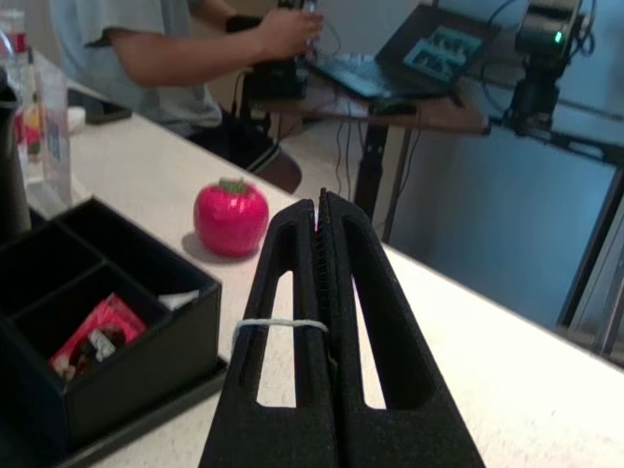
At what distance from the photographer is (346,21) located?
3224mm

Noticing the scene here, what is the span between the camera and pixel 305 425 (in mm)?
77

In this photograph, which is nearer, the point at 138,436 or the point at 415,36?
the point at 138,436

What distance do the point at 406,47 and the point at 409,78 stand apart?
0.128 meters

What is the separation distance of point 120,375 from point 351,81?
3.685 ft

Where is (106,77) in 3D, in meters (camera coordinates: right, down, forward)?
(-0.423, -0.324, 1.212)

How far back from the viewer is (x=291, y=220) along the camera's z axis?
0.376ft

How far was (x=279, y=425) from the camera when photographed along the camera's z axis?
7.7 centimetres

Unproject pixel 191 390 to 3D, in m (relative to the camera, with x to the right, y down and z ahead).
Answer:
(-0.084, 0.109, 0.411)

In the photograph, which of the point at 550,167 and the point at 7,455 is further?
the point at 550,167

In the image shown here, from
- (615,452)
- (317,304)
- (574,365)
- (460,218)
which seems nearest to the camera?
(317,304)

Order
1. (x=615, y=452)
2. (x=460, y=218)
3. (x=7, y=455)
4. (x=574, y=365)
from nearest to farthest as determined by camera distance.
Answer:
(x=7, y=455), (x=615, y=452), (x=574, y=365), (x=460, y=218)

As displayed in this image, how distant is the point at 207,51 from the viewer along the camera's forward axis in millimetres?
1130

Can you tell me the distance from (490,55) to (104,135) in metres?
1.075

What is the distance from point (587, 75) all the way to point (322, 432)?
1558mm

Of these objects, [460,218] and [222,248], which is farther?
[460,218]

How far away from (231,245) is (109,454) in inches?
10.03

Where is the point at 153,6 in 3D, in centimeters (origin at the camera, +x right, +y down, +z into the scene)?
(-29.9, -43.0, 111.4)

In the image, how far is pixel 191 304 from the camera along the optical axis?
382 millimetres

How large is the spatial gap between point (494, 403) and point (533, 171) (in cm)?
123.1

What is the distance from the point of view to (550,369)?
50.1 cm

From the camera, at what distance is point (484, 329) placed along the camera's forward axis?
54.2 centimetres

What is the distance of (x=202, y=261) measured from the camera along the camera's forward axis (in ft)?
1.950
